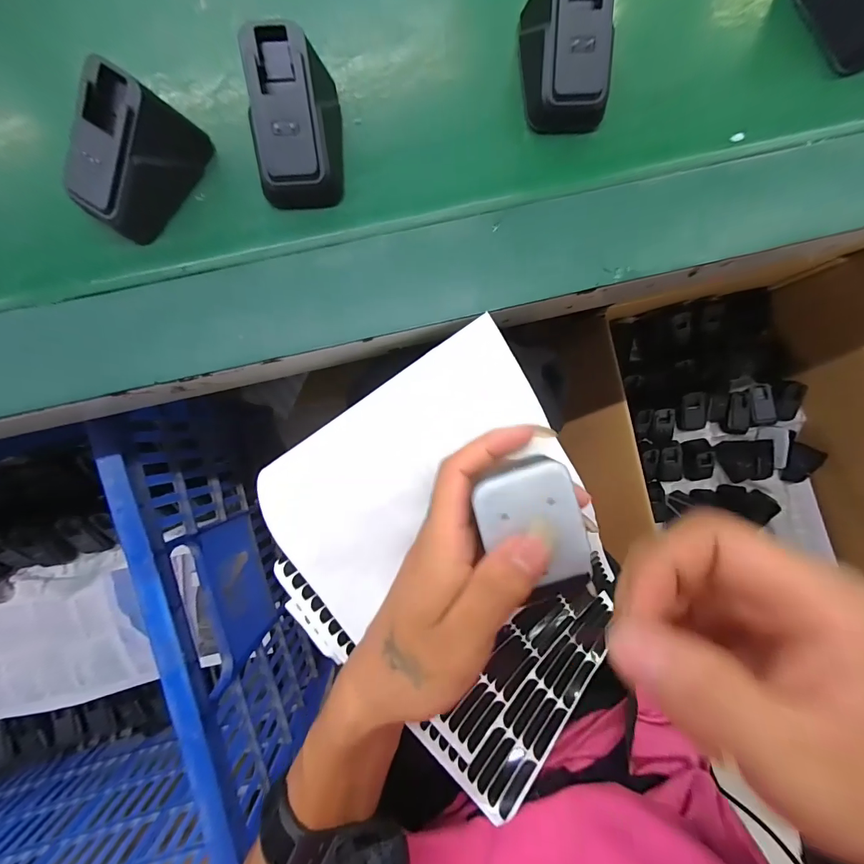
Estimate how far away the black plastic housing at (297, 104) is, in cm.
19.8
